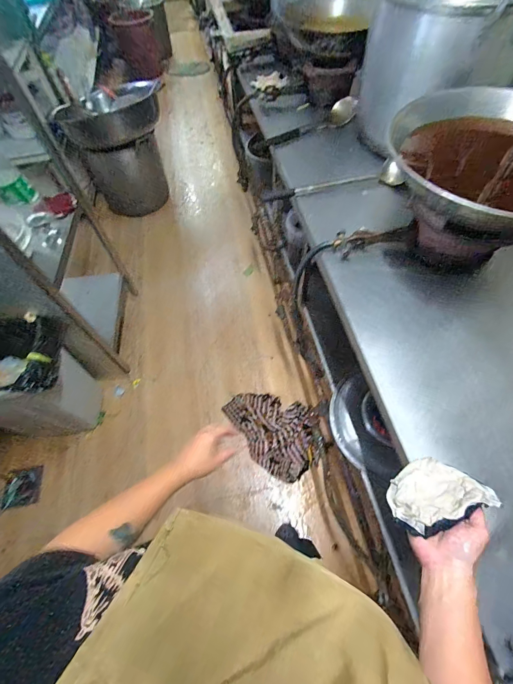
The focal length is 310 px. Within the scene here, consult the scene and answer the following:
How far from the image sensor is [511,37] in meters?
0.785

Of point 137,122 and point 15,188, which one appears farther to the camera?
point 137,122

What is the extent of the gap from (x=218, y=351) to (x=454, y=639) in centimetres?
143.4

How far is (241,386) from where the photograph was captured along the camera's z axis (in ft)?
5.081

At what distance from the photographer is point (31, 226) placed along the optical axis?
1.084m

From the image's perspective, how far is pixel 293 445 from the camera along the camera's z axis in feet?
4.508

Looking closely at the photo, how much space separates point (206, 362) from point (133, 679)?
1.493 metres

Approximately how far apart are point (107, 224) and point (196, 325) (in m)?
1.076

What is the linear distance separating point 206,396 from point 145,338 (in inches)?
19.20

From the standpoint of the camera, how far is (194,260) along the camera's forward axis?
2.110m

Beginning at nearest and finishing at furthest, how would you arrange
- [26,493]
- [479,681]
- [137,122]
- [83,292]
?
1. [479,681]
2. [26,493]
3. [83,292]
4. [137,122]

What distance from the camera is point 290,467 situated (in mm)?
1349

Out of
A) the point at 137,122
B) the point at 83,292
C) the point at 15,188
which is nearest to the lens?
the point at 15,188

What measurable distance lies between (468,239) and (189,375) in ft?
4.226

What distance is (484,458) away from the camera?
0.603 m

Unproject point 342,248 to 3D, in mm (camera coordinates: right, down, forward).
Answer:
(242, -264, 873)

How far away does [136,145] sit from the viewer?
79.54 inches

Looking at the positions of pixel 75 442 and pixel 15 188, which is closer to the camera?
pixel 15 188

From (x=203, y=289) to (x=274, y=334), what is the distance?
57.0 centimetres

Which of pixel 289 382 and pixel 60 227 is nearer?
pixel 60 227

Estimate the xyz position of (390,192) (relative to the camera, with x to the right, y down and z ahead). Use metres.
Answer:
(0.448, -0.501, 1.036)

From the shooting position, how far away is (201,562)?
0.241 m

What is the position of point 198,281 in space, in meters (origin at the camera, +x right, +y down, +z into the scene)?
(-0.372, -0.387, 1.984)
